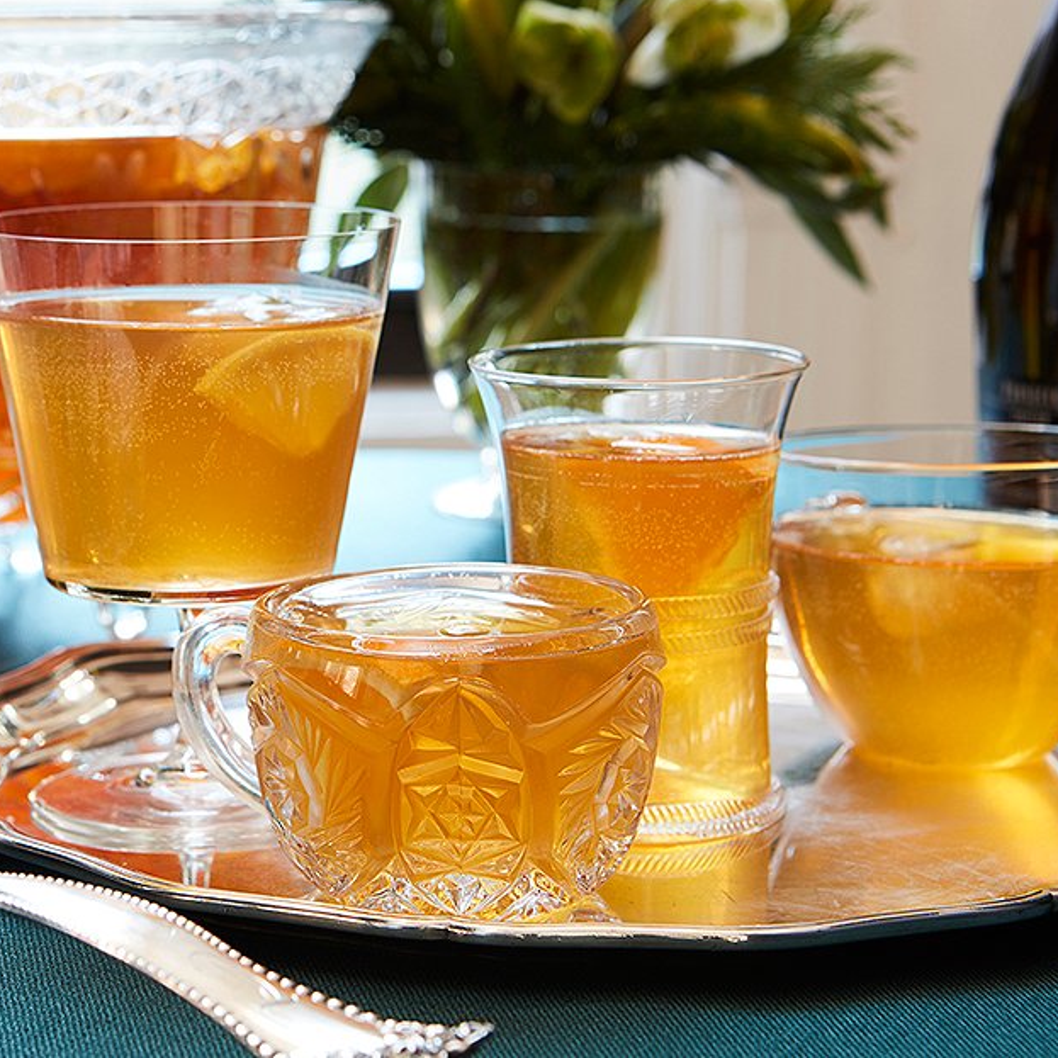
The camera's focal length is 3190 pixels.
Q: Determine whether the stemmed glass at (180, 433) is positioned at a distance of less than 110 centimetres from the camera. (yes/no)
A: Yes.
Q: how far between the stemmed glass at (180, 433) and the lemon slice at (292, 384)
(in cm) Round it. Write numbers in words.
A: Three centimetres.
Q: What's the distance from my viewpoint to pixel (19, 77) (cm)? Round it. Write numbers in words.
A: Eighty-three centimetres.
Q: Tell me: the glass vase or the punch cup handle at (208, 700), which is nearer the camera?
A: The punch cup handle.
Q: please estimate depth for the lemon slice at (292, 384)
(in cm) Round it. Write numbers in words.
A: Sixty-nine centimetres.
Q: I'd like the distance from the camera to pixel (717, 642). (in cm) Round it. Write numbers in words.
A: Sixty-eight centimetres.
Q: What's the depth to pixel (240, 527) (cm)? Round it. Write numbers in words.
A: Seventy centimetres.
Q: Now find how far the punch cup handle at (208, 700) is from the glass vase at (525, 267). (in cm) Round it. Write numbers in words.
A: Forty-two centimetres.
